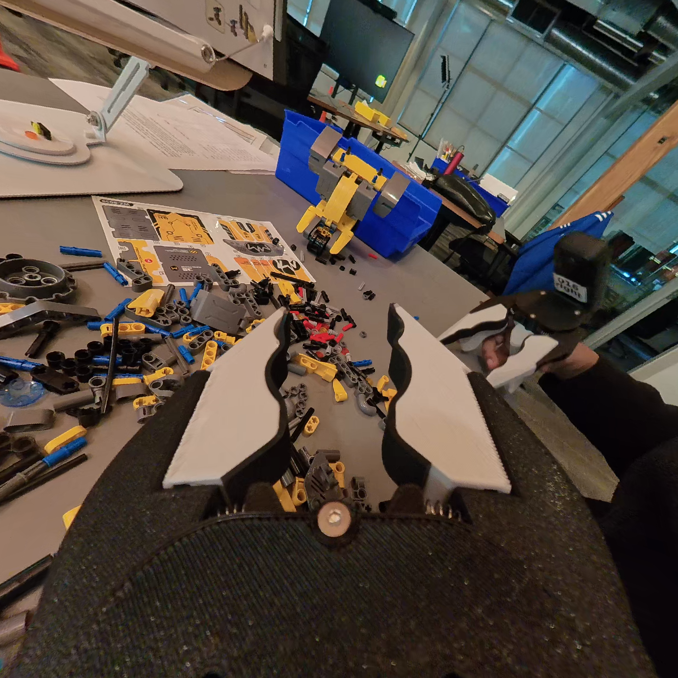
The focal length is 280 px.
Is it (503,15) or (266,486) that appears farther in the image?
(503,15)

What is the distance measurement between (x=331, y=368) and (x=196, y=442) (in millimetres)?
174

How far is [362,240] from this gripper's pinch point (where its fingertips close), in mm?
400

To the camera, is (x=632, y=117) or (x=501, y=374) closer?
(x=501, y=374)

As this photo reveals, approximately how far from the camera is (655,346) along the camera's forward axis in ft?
13.524

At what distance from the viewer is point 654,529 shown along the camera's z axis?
8.51 inches

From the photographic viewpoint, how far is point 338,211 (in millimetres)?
369

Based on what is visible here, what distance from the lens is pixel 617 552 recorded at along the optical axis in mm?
227

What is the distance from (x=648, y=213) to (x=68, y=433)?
7450mm

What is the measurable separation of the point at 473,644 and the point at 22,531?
0.558 ft

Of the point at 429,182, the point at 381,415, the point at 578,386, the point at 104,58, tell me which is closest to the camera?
the point at 381,415

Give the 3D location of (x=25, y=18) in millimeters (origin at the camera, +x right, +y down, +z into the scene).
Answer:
(-2712, -2770, 2461)

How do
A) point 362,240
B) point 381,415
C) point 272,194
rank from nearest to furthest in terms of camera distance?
point 381,415, point 272,194, point 362,240

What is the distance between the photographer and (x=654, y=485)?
23.5cm

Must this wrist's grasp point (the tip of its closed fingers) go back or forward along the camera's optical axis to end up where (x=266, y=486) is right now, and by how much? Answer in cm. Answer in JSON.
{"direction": "back", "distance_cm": 9.3}

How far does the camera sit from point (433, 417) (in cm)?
7.7

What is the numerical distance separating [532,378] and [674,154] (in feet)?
17.897

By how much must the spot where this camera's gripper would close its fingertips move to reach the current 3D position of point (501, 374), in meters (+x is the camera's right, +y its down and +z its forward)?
(0.170, 0.052, 0.145)

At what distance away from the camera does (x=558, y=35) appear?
3995mm

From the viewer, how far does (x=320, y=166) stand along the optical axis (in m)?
0.368

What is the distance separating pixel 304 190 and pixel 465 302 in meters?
0.368

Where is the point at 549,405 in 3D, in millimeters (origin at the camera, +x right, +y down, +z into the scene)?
(1589, 499, 2142)

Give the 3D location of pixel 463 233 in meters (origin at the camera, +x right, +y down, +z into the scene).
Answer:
(1.917, -1.622, 4.392)

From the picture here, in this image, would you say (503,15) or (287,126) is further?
(503,15)

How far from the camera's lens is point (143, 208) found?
29.1 cm

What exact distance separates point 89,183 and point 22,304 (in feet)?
0.578

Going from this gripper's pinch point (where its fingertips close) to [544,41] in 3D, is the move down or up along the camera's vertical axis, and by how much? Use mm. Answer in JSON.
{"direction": "up", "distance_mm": 4354}
